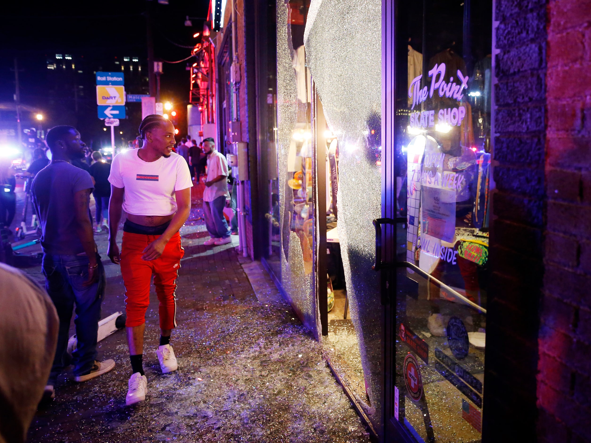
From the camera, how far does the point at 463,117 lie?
1.94 m

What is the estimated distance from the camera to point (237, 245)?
8.88 metres

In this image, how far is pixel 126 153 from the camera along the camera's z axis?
137 inches

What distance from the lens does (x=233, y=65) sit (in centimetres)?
772

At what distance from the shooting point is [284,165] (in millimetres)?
5214

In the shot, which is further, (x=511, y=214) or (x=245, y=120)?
(x=245, y=120)

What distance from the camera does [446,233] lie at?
7.17 feet

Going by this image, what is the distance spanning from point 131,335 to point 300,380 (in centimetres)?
143

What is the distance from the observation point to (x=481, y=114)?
1822mm

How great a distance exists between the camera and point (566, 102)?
124 cm

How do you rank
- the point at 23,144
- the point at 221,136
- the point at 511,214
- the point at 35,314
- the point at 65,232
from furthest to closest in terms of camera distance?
the point at 23,144
the point at 221,136
the point at 65,232
the point at 511,214
the point at 35,314

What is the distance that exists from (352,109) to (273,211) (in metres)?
3.62

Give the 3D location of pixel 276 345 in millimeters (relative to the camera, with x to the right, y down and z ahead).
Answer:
(-187, 1218, 4245)

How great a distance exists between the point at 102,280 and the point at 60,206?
740mm

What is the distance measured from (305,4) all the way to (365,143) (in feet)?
8.36

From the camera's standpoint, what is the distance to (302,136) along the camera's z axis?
4.70m

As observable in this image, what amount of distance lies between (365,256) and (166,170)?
70.8 inches

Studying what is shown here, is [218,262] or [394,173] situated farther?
[218,262]

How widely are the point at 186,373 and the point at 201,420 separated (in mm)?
741

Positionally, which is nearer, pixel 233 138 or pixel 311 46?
pixel 311 46

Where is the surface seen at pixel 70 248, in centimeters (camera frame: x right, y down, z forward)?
(-181, 22, 347)

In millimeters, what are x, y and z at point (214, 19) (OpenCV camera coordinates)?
(-1812, -4507, 9637)

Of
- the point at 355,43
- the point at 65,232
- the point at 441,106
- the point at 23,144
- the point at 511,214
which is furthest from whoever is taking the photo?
the point at 23,144
